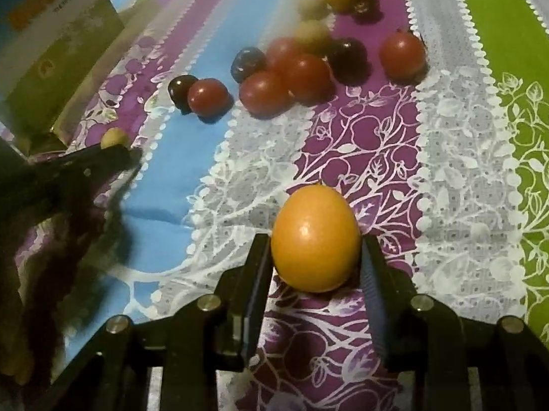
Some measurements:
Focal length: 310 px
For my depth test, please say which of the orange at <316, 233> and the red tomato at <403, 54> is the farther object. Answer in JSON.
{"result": "red tomato"}
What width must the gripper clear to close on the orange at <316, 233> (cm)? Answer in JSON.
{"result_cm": 3.4}
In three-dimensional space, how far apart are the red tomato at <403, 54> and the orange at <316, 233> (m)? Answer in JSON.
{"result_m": 0.118}
